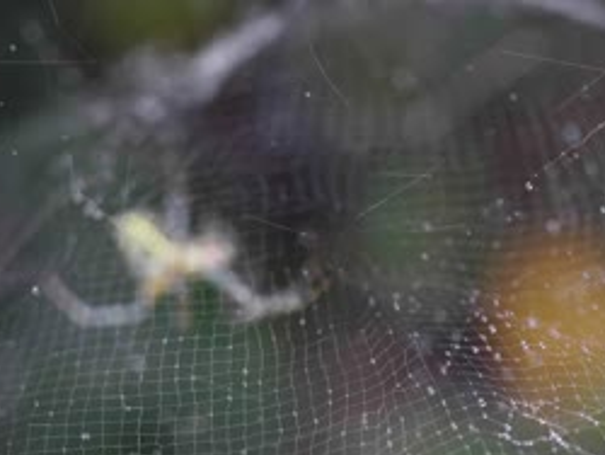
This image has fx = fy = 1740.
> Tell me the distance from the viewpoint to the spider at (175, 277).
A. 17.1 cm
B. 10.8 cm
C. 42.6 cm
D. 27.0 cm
A. 17.1 cm
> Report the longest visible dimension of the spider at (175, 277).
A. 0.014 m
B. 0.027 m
B. 0.027 m
